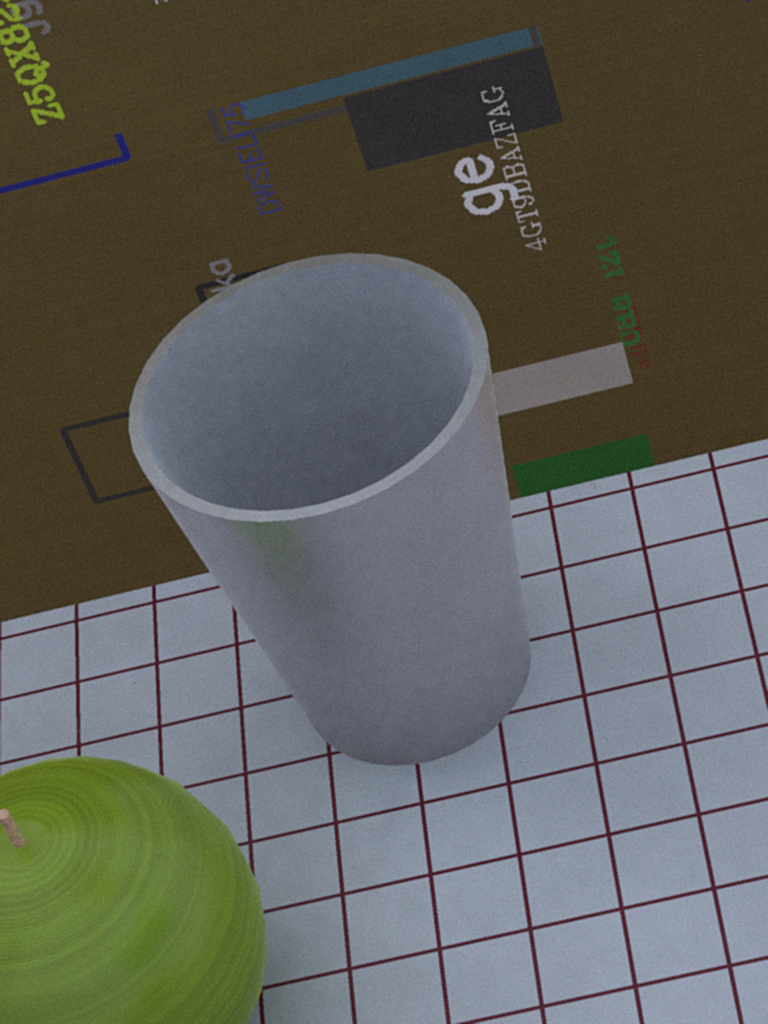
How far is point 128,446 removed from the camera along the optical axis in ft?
3.864

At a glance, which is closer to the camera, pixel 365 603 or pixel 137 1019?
pixel 137 1019

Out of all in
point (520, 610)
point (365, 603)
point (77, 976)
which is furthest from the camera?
point (520, 610)

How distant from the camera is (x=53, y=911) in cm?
59.0

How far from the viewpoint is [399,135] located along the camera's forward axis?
3.533 feet

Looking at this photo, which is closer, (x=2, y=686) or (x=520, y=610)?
(x=520, y=610)

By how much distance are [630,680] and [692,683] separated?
0.049 feet

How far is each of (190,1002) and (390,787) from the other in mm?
101

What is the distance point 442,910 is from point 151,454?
0.121 m

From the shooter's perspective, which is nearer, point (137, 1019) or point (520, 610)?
point (137, 1019)

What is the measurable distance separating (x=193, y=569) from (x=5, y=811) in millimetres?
639

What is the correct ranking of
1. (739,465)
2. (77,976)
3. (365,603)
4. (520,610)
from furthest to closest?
(739,465) > (520,610) > (365,603) > (77,976)

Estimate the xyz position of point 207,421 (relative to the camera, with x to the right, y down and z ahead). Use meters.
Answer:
(-0.040, -0.021, 0.667)

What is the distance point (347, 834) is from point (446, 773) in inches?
1.07

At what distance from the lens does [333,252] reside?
111.4 centimetres

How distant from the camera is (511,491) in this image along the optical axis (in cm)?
121.5

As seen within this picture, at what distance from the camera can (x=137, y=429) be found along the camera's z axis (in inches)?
25.09

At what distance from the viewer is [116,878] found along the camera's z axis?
0.595 meters

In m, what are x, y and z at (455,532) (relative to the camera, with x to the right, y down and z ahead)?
(0.015, 0.004, 0.631)

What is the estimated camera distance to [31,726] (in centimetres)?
72.4

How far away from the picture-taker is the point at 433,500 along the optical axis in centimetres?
61.8

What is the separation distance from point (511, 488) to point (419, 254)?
0.136 m

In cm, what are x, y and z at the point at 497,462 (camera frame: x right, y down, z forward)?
(2.5, -1.1, 64.1)
